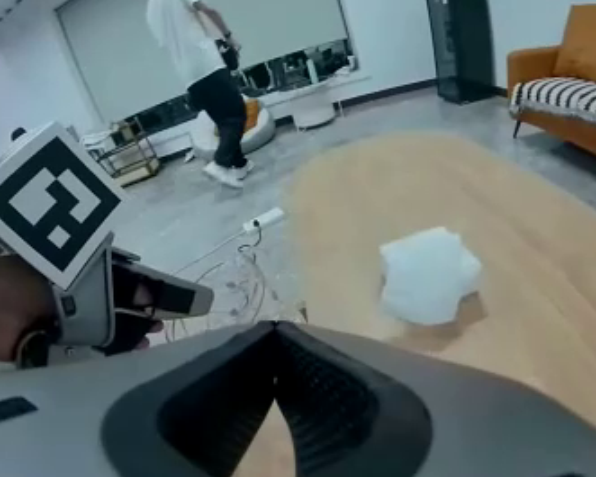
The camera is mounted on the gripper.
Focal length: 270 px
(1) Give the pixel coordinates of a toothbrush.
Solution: no toothbrush in this image
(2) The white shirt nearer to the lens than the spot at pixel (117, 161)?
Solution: yes
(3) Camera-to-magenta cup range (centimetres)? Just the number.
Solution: no magenta cup in this image
